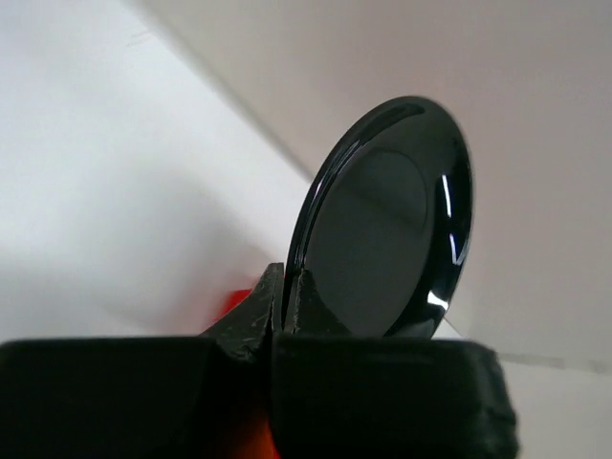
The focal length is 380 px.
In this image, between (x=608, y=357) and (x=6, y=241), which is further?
(x=608, y=357)

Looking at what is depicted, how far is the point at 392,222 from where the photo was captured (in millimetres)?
209

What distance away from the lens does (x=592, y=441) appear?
754 millimetres

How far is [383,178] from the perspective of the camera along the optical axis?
191 millimetres

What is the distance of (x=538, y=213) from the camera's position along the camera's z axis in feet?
1.585

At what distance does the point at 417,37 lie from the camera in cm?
34.2

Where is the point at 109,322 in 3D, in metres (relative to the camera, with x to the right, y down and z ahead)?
(-0.179, 0.082, 0.340)

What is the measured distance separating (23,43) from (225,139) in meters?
0.205

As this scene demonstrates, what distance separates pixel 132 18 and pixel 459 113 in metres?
0.355

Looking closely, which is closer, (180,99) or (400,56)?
(400,56)

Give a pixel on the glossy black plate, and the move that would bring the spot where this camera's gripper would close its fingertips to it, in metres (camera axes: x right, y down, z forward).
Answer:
(393,220), offset (0.055, -0.024, 0.060)

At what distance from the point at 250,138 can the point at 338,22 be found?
0.185 m

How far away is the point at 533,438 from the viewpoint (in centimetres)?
81.6

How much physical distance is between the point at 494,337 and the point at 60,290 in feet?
2.845

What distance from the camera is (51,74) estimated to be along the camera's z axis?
325mm

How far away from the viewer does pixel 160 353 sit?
3.3 cm

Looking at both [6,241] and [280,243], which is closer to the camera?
[6,241]

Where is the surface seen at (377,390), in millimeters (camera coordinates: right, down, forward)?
(6, 13, 31)
